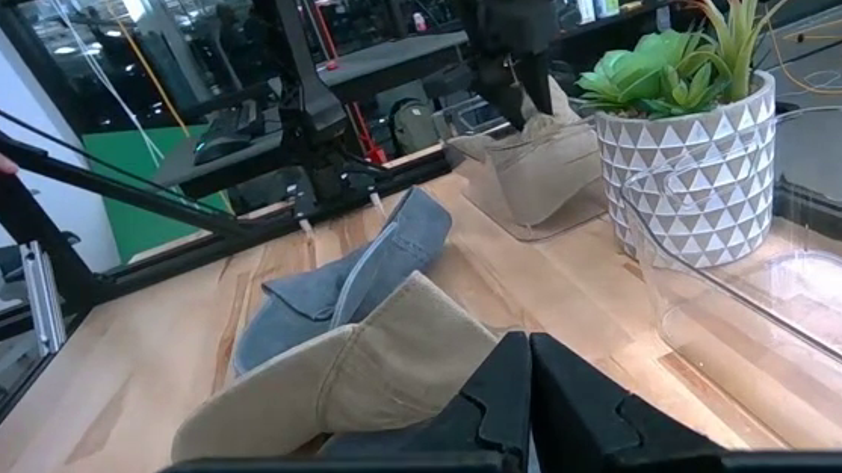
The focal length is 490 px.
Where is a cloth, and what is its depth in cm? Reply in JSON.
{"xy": [322, 298], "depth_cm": 48.6}
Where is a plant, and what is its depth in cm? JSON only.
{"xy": [655, 79], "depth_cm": 34.8}
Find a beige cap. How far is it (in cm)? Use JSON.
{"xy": [369, 378], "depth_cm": 25.1}
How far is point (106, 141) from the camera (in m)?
3.203
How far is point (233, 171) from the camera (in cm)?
105.1
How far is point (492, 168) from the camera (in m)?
0.502
